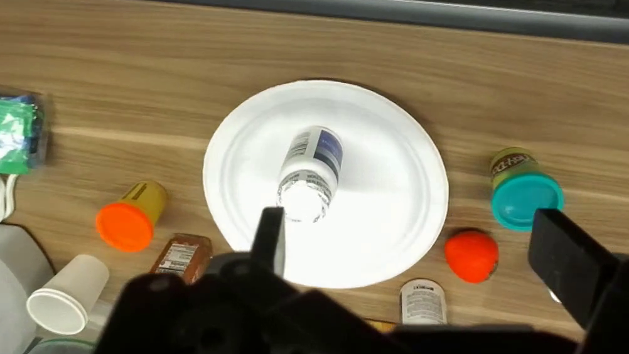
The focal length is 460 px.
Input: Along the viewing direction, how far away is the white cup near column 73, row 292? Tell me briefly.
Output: In camera coordinates, the white cup near column 73, row 292 has a depth of 479 mm.
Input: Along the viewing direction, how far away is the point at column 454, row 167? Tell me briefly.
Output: In camera coordinates, the point at column 454, row 167 has a depth of 397 mm.
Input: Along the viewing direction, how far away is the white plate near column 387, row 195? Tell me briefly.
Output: In camera coordinates, the white plate near column 387, row 195 has a depth of 421 mm.
